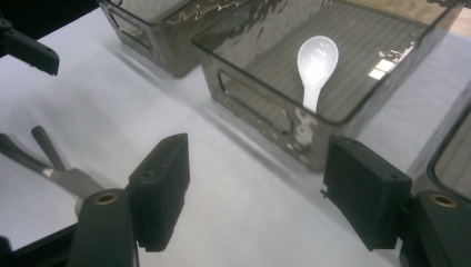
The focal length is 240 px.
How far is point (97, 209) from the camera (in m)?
0.060
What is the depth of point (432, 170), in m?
0.124
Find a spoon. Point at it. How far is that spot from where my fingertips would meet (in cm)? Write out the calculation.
Where the fingertips would meet: pixel (254, 147), depth ≈ 11.2 cm
Spoon: pixel (318, 55), depth ≈ 26.3 cm
Ahead = object depth - fingertip depth = 26.3 - 11.2 = 15.1 cm
Right of the fingertips ≈ 8.2 cm
Down from the fingertips ≈ -9.2 cm
Distance = √(ahead² + right² + down²) = √(15.1² + 8.2² + (-9.2)²) = 19.5 cm
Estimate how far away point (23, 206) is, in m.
0.235
